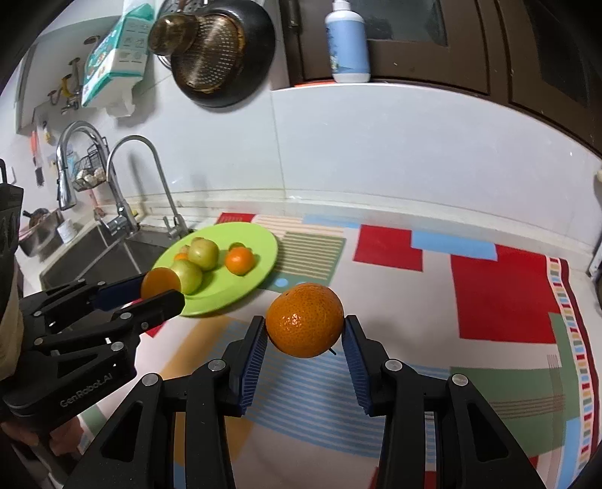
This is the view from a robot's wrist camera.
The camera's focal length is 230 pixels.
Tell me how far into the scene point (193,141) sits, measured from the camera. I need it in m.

Roughly 0.415 m from the viewpoint.

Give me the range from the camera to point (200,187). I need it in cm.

Point (200,187) sits about 49.2 cm away.

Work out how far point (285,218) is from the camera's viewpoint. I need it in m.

Point (285,218) sits about 0.428 m away.

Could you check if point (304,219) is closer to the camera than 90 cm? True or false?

true

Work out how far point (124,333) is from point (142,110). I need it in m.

Just about 0.608 m.

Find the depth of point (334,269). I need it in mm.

About 324 mm.

